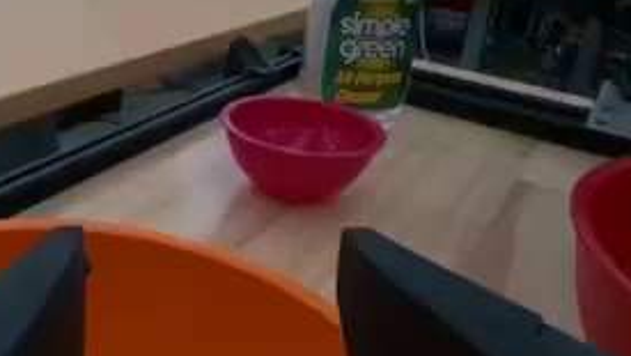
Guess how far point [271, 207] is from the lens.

It's about 52.8 cm away.

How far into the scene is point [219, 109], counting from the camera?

Close to 67.8 cm.

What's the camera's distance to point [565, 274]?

Roughly 50.9 cm from the viewpoint.

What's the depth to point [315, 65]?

That's 69.9 cm.

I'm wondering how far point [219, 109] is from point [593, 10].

I'd say 31.1 cm.

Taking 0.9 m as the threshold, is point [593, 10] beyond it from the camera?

no

